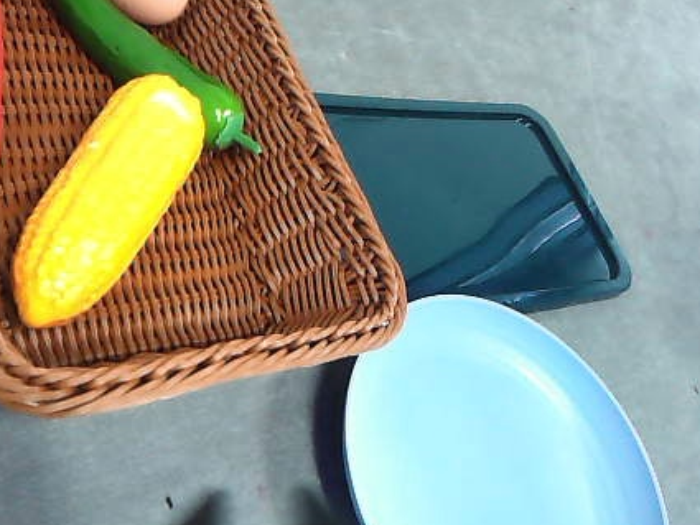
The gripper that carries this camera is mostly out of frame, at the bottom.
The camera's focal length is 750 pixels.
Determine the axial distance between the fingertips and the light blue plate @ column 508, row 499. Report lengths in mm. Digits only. 235
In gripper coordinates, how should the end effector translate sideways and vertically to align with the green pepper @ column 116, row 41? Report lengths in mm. left: 74, then up: 73
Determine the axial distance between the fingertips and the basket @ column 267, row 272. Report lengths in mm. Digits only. 255
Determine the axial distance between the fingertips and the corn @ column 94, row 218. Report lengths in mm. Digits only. 186
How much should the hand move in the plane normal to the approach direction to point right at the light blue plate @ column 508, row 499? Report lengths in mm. right: 129, then down: 154
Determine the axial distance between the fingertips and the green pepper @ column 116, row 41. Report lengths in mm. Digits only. 296
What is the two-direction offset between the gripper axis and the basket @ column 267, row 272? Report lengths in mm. right: 1, then down: 34
